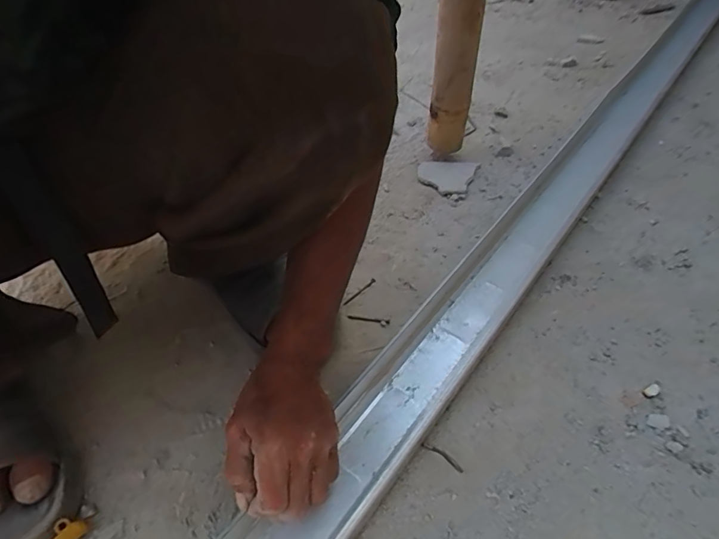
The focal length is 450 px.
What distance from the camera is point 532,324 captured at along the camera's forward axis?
50.5 cm

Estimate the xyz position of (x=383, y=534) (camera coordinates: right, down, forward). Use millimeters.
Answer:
(19, 215, 368)

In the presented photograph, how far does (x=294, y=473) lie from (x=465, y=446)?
0.549 ft

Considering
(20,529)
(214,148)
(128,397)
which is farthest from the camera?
(128,397)

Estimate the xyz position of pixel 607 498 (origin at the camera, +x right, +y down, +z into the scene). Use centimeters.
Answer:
(20.8, 19.2, 38.1)

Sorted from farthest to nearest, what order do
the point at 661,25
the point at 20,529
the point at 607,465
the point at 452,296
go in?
the point at 661,25 > the point at 452,296 > the point at 607,465 > the point at 20,529

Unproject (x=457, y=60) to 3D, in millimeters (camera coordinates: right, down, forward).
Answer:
(127, -271, 587)

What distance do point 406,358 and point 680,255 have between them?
38.2 cm

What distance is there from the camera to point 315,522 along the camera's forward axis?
36.9cm

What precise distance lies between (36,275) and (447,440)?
0.53 meters

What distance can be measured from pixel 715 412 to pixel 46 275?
2.446 ft

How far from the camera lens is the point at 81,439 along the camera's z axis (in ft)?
1.37

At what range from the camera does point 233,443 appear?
34.4 centimetres

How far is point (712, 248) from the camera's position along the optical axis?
1.922ft

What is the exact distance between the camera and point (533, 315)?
1.679 ft

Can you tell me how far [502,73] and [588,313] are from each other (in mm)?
582

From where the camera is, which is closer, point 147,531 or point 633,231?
point 147,531

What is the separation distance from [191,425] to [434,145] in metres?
0.50

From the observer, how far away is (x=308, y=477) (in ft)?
1.11

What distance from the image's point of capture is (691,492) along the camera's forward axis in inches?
14.94

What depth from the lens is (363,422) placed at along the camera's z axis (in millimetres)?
426

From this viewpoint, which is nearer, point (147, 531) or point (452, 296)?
point (147, 531)
